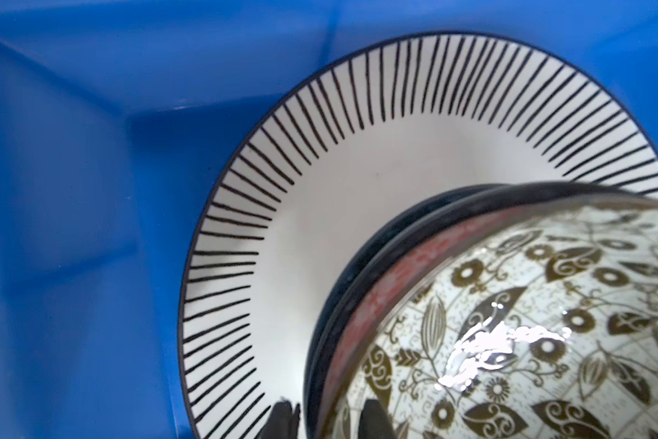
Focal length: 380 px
### Tapping the black-white leaf bowl located at (x=581, y=339) on its left edge sends it which way, toward the centre or away from the centre of the image?
away from the centre

### Pushing the black-white leaf bowl located at (x=581, y=339) from its left side in the image, would it travel toward the edge or the middle of the photo?
the edge

